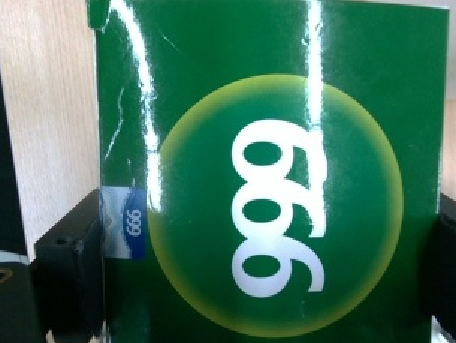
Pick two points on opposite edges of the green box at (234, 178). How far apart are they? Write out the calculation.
Actual size ≈ 6.7 cm
Opposite edges: (102, 178), (437, 178)
Size in the image = 437 − 102 = 335 px
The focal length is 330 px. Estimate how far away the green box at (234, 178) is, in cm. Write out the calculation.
Distance = focal length × actual size ÷ size in the image = 330 × 6.7 ÷ 335 = 6.6 cm
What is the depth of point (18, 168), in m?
0.193
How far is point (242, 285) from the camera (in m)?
0.065
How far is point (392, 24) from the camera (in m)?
0.060
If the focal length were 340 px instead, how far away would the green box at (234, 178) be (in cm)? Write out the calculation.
Distance = focal length × actual size ÷ size in the image = 340 × 6.7 ÷ 335 = 6.8 cm
